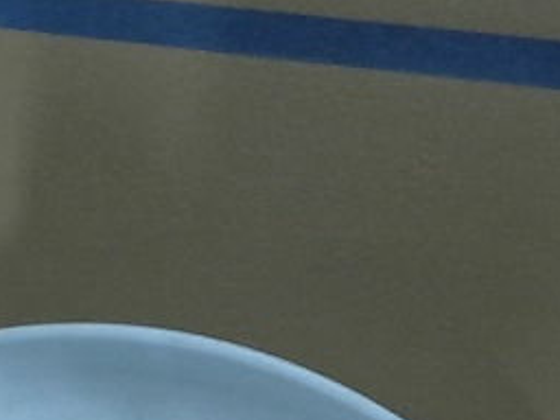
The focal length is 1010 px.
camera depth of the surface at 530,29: 212 mm
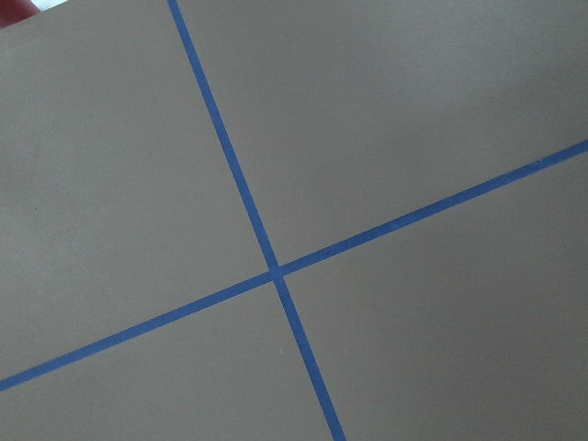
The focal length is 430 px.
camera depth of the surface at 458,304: 379 mm
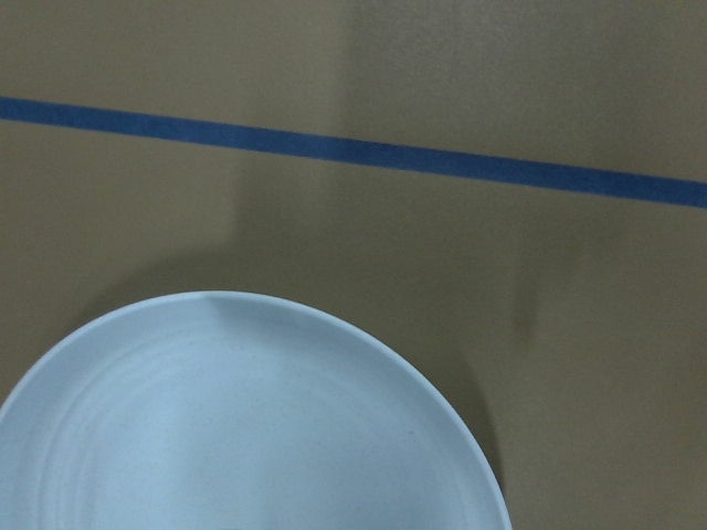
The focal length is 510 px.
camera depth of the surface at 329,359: 208 mm
